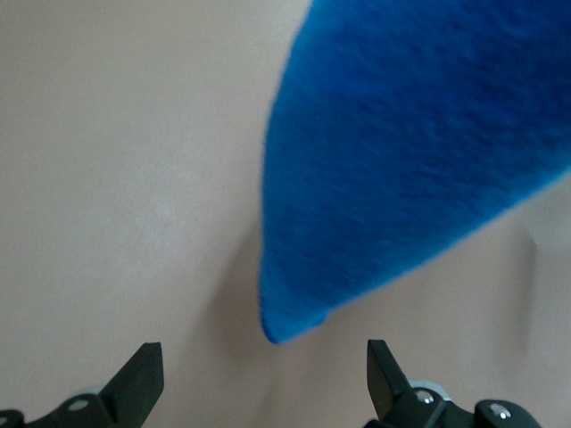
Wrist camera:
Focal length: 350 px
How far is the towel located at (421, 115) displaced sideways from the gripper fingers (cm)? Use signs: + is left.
-6.3
